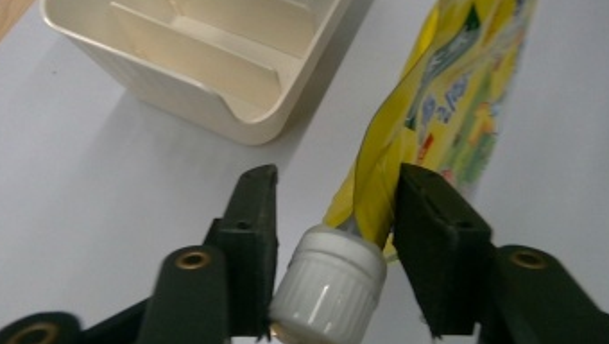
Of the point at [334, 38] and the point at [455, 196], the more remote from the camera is the point at [334, 38].
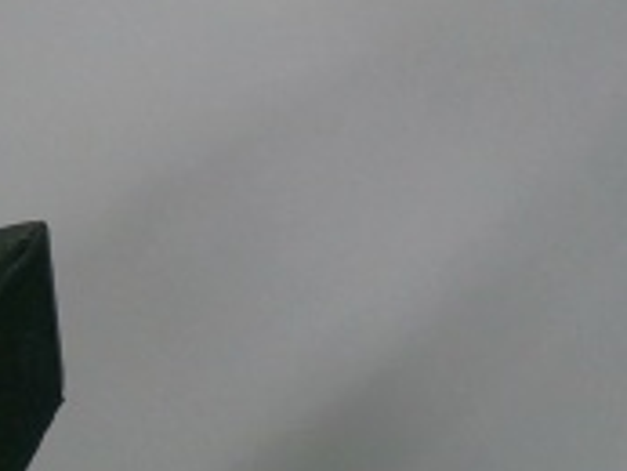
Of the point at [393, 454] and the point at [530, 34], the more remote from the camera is the point at [530, 34].
